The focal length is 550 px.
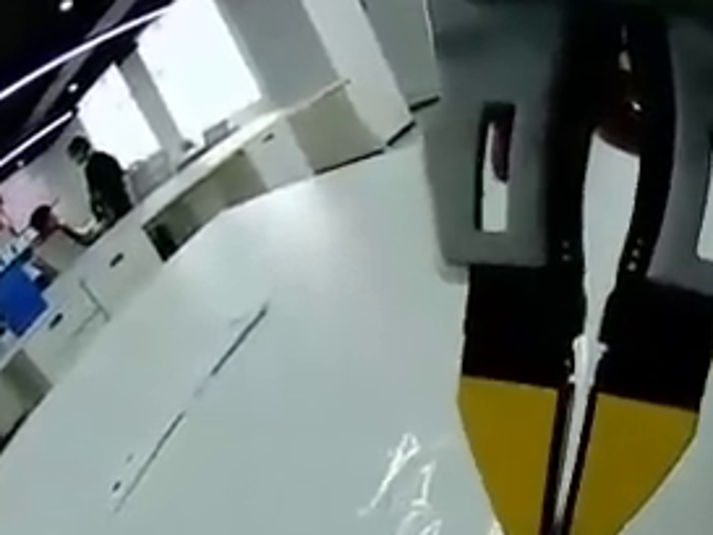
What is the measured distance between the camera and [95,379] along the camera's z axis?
86.4 cm

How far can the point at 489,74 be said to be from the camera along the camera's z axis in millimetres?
114

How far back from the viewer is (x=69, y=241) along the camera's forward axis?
3696 mm

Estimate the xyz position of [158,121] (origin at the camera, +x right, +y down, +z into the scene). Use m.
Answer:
(-2.362, -1.777, 6.082)

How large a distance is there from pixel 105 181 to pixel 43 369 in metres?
2.35

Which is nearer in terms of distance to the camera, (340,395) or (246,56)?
(340,395)

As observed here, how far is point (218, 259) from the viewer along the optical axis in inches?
40.27

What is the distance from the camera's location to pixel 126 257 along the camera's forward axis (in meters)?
2.58

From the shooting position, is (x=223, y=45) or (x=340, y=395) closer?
(x=340, y=395)

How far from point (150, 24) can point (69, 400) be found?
5839 mm

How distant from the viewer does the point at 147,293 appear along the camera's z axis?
45.62 inches

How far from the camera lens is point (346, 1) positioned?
4.61 meters

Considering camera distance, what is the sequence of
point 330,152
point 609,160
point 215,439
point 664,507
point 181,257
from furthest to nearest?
1. point 330,152
2. point 181,257
3. point 609,160
4. point 215,439
5. point 664,507

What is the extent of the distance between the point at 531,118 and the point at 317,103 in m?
4.38

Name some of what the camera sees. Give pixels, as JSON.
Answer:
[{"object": "clear plastic zip bag", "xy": [413, 528]}]

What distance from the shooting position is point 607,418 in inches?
4.29

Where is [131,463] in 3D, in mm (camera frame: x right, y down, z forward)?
(-247, 184, 530)

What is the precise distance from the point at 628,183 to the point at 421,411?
322 millimetres
